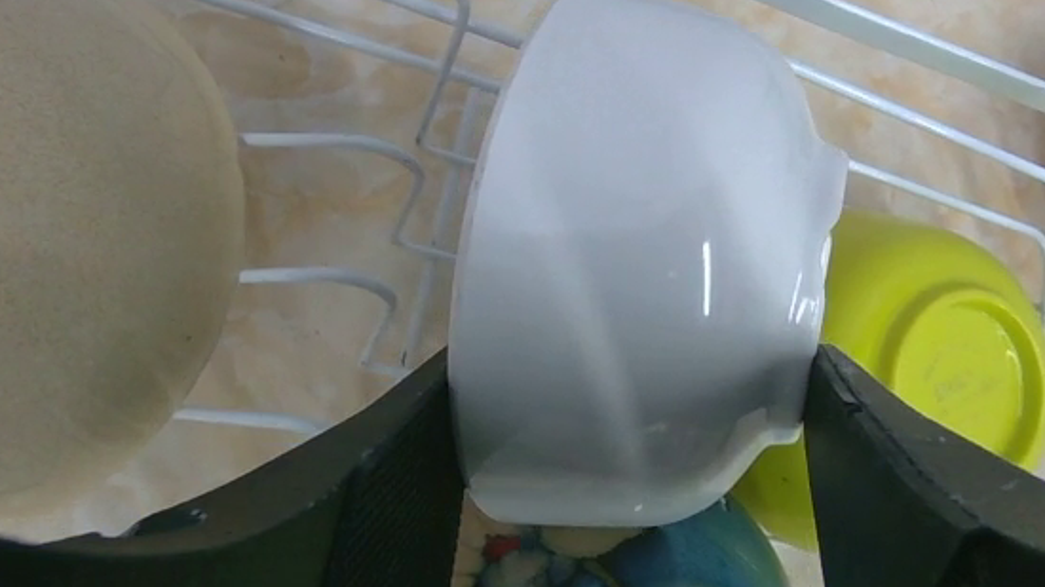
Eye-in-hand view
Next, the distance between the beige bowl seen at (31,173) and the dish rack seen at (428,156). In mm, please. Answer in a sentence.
Taking depth into account, the beige bowl seen at (31,173) and the dish rack seen at (428,156) are 133 millimeters apart.
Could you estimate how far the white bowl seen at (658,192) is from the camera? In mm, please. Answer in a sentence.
Measured from the camera, the white bowl seen at (658,192) is 126 millimeters away.
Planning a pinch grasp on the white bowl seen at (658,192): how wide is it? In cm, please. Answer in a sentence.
In reality, the white bowl seen at (658,192) is 5.9 centimeters wide.
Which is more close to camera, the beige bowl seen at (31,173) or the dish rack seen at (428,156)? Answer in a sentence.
Between the beige bowl seen at (31,173) and the dish rack seen at (428,156), the one more in the foreground is the beige bowl.
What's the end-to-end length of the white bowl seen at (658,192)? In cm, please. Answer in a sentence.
The estimated length of the white bowl seen at (658,192) is 9.2 centimeters.
